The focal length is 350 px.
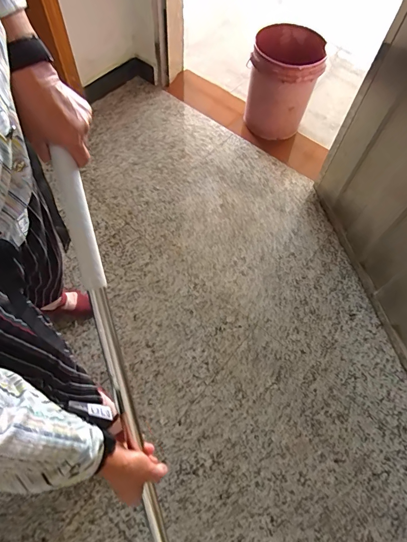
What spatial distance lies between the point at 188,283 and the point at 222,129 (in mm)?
766

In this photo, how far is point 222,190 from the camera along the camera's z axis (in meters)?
1.387

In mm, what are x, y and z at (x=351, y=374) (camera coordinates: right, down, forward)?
(461, 321, 1085)

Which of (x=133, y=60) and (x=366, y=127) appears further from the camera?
(x=133, y=60)

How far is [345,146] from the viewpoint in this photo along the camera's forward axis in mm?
1258

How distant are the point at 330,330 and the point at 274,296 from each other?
8.28 inches

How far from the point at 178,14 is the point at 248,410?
62.80 inches

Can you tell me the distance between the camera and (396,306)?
4.963 ft

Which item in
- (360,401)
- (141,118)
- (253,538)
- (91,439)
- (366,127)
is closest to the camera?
(91,439)

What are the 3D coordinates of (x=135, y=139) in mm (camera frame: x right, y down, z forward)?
(-291, -565, 1498)

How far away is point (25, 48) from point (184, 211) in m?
0.962

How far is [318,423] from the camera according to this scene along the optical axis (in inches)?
39.85

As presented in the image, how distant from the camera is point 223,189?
1.389 m

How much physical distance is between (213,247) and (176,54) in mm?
975

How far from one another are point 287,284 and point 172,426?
58.9 cm

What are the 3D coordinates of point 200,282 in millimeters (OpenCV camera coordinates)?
(-9, 40, 1206)

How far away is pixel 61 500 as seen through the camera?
882mm

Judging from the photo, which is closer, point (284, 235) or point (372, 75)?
point (372, 75)

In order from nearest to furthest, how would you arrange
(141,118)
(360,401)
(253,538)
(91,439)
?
(91,439)
(253,538)
(360,401)
(141,118)

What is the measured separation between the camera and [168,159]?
1.458 m

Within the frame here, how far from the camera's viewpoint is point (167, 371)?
1049 millimetres

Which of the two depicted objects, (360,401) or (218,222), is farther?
(218,222)

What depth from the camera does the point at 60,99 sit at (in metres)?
0.391
